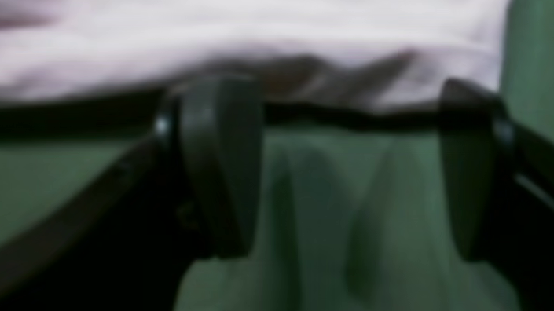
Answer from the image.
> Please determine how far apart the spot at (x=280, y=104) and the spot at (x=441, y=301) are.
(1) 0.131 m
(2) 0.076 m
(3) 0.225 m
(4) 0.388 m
(2) 0.076 m
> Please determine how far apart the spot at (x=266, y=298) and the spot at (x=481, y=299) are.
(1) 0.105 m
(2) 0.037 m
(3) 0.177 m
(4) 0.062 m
(4) 0.062 m
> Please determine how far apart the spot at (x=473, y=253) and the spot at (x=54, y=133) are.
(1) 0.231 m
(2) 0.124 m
(2) 0.124 m
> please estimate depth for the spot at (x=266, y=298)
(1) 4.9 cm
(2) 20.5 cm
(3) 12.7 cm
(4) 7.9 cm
(3) 12.7 cm
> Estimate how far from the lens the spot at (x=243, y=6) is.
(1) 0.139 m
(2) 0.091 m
(1) 0.139 m
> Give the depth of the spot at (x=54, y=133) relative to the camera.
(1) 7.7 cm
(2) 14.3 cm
(2) 14.3 cm
